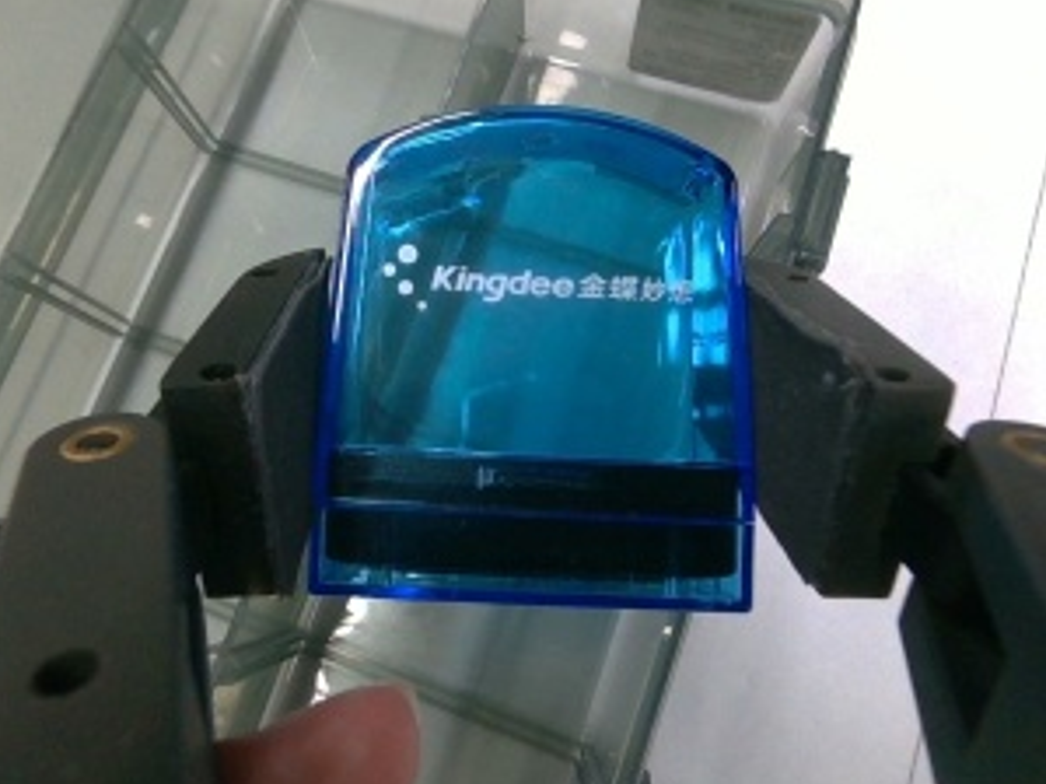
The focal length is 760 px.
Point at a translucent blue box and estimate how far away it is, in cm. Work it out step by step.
Position in the image: (536, 460)
Edges: (530, 599), (546, 109)
Size in the image = √((546 − 530)² + (599 − 109)²) = 490 px
Actual size ≈ 6.1 cm
Distance = focal length × actual size / size in the image = 760 × 6.1 / 490 = 9.5 cm
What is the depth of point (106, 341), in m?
0.174
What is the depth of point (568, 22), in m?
0.183
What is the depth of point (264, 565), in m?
0.082
